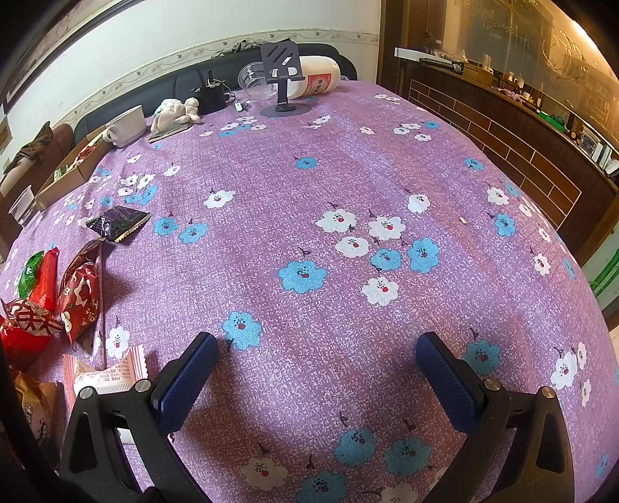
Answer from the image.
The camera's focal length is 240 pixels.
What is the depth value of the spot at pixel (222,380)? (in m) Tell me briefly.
Somewhere near 0.098 m.
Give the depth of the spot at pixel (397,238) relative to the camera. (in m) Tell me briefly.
Roughly 0.151 m.
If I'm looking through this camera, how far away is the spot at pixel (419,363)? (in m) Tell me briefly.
0.099 m, roughly.
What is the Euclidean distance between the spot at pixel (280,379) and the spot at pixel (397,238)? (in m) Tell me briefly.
The distance is about 0.112 m.
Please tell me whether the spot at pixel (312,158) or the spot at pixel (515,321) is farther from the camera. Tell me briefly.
The spot at pixel (312,158) is the farther one.
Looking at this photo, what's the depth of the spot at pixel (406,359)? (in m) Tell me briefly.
0.104 m.
